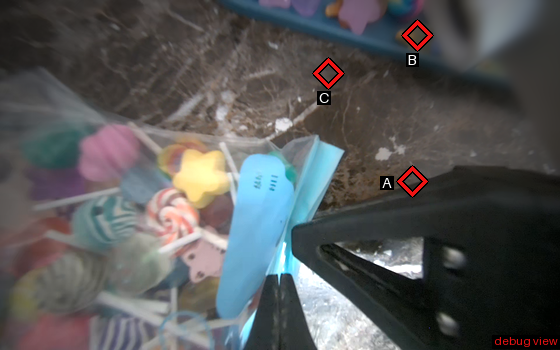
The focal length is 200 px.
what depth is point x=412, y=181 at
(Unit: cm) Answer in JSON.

{"result_cm": 12.3}

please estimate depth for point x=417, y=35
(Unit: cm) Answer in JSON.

{"result_cm": 10.9}

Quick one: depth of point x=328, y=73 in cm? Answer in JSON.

{"result_cm": 10.9}

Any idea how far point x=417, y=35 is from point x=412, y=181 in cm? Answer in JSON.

{"result_cm": 7.8}

